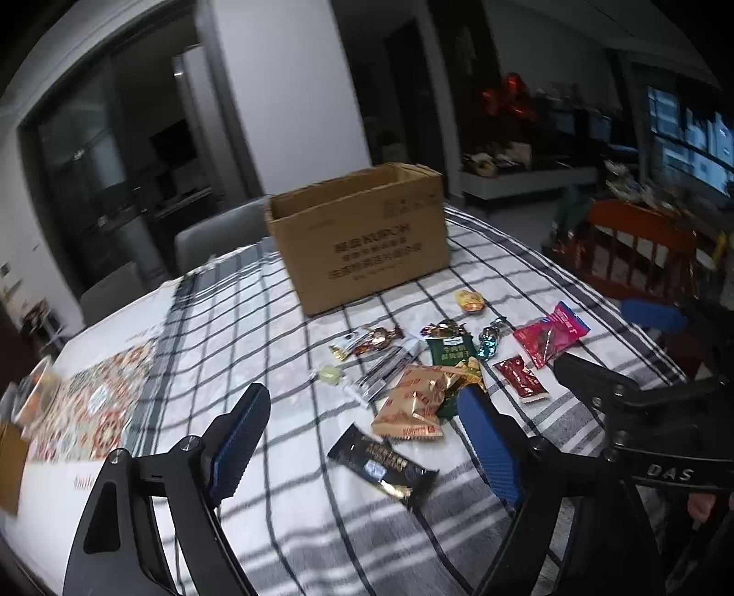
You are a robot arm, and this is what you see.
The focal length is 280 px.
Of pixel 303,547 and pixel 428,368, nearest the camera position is pixel 303,547.
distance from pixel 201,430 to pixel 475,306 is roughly 36.3 cm
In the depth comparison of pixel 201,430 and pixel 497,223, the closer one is pixel 201,430.
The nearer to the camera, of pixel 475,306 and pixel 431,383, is pixel 431,383.
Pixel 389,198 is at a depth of 32.9 cm.
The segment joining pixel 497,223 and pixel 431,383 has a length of 230.5 cm.
